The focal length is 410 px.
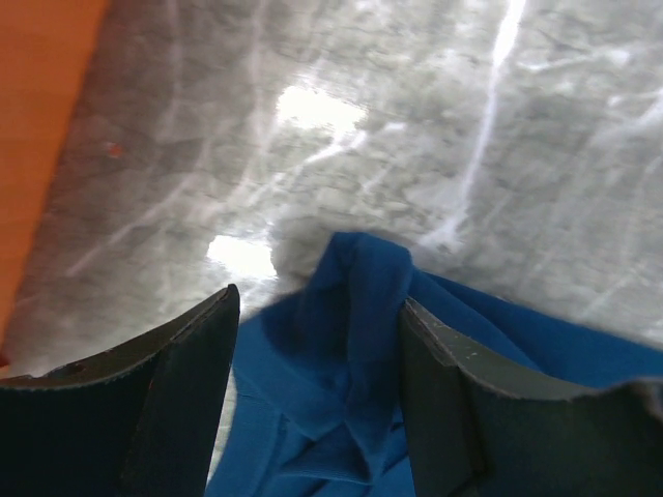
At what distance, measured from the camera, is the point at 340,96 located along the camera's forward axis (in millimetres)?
155

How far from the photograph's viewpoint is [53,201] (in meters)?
0.183

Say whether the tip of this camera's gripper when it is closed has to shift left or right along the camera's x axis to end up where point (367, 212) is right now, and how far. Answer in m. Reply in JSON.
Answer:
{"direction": "right", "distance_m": 0.021}

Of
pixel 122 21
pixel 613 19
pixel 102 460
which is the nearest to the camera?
pixel 102 460

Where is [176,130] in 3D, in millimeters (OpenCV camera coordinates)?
(-64, -50, 167)

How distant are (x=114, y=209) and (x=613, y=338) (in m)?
0.219

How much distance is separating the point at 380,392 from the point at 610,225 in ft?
0.361

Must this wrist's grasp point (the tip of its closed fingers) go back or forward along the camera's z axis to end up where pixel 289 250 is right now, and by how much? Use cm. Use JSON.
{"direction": "forward", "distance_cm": 2.5}

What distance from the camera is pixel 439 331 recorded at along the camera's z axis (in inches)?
4.00

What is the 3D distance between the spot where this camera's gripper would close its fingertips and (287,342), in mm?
34

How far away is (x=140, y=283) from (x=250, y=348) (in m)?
0.061

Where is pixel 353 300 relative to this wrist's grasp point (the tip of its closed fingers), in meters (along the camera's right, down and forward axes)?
(0.015, 0.002, 0.009)

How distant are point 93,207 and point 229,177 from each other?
6.6 cm

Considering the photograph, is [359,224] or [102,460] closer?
[102,460]

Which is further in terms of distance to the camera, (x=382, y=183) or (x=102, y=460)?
(x=382, y=183)

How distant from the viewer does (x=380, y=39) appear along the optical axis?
5.83 inches

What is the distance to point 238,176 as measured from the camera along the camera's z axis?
16.9 cm

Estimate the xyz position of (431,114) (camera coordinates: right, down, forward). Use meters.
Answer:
(0.038, -0.052, 0.153)

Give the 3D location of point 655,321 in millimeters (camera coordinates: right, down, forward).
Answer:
(132, 29, 163)

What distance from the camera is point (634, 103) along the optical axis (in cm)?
14.3

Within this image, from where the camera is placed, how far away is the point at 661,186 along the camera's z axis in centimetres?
14.9

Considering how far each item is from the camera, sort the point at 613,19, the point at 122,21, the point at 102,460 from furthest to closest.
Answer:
1. the point at 122,21
2. the point at 613,19
3. the point at 102,460

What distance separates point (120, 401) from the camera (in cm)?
6.8

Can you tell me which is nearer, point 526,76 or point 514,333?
point 526,76

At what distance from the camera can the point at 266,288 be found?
180 millimetres

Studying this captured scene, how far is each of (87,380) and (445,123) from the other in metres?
0.139

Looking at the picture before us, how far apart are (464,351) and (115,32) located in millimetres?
173
